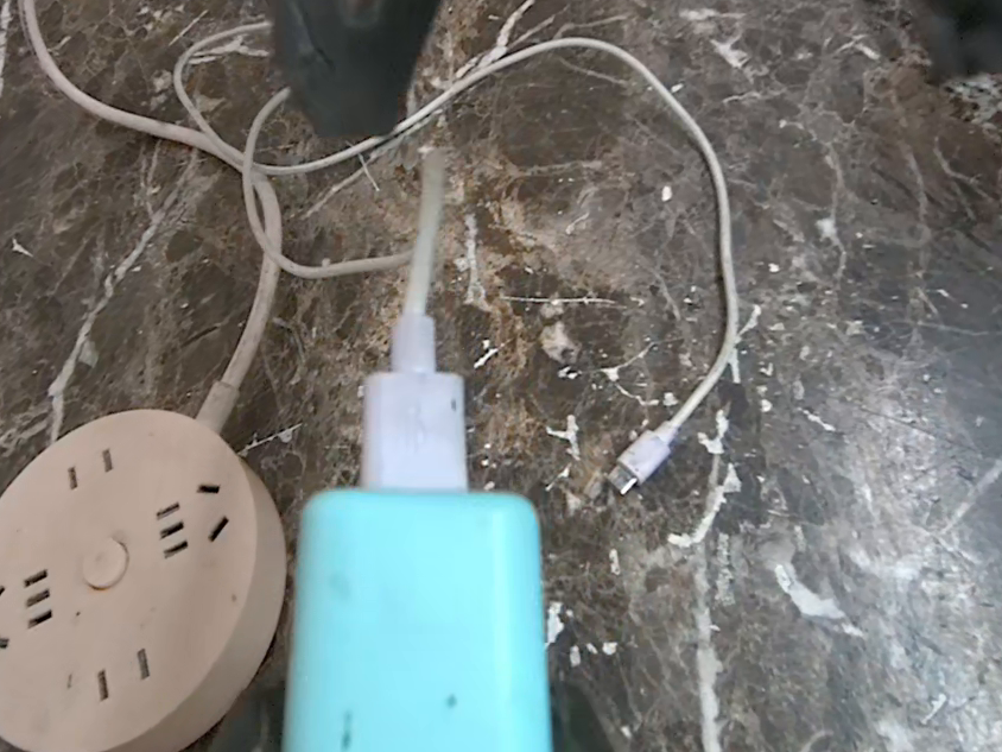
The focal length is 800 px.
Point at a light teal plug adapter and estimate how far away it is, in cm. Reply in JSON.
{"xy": [420, 695], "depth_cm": 7.7}
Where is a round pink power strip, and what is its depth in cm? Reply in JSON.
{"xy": [120, 591], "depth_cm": 24.8}
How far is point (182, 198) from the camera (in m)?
0.377
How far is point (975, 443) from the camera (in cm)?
25.0
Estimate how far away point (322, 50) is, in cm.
10.9
